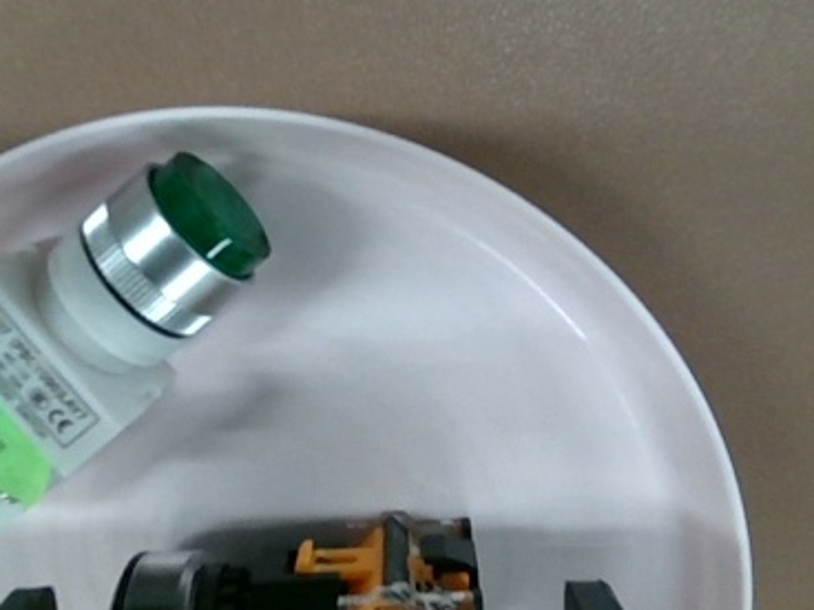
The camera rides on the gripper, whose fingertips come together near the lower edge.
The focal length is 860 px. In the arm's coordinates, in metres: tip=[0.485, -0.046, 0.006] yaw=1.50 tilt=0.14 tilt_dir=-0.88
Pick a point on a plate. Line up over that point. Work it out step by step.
Plate: pixel (434, 356)
Going straight down, the gripper lands at: (311, 599)
Gap right in the picture ≈ 0.023 m
Gap up in the picture ≈ 0.046 m
Picture right, in the arm's axes = (cos(yaw), sin(yaw)) = (cos(1.50), sin(1.50)) = (0.071, 0.997)
Picture up, in the arm's axes = (-sin(yaw), cos(yaw)) = (-0.997, 0.071)
Move = gap right × picture right + gap up × picture up = 0.023 × (0.071, 0.997) + 0.046 × (-0.997, 0.071) = (-0.044, 0.026) m
Target = tip + move = (0.485, -0.046) + (-0.044, 0.026) = (0.441, -0.020) m
Distance to move = √((-0.044)² + 0.026²) = 0.051 m
Lined up to begin with (within 0.02 m)? 0.051 ≥ 0.02, so no
